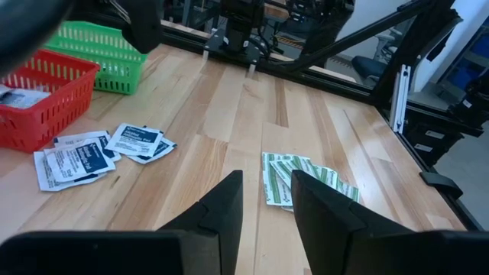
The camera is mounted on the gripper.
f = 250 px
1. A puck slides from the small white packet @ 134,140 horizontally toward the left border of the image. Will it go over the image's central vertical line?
no
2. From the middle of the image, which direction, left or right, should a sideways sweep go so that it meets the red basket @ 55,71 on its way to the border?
left
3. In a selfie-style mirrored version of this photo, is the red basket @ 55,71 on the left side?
no
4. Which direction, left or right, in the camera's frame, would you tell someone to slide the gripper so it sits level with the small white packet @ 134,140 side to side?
left
